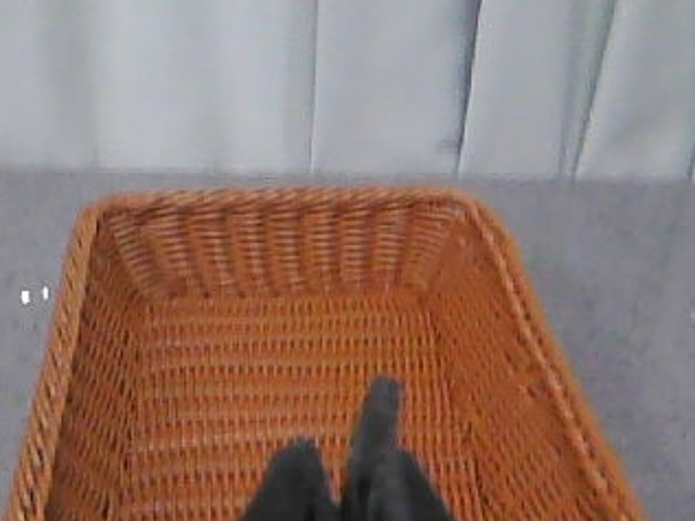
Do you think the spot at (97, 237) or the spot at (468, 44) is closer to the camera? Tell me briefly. Closer: the spot at (97, 237)
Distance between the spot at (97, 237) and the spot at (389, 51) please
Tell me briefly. Close to 28.2cm.
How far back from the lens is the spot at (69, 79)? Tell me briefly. 77.5cm, roughly.
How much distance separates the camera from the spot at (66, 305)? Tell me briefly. Maybe 53.6cm.
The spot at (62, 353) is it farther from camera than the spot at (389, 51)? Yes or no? No
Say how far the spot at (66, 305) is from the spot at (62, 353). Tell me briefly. Around 4.0cm.
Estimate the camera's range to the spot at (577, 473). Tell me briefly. That's 46.1cm.
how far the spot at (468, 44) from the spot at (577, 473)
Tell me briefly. roughly 40.9cm
